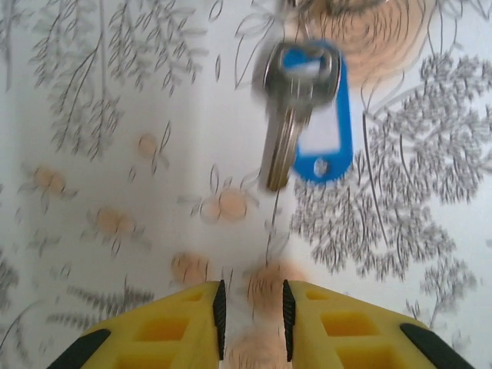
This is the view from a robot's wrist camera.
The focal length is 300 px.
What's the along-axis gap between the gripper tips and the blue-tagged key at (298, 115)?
3.7 centimeters.

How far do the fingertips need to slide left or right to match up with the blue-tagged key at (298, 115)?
Right: 1.6 centimeters.

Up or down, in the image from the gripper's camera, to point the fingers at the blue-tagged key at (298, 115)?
Up.

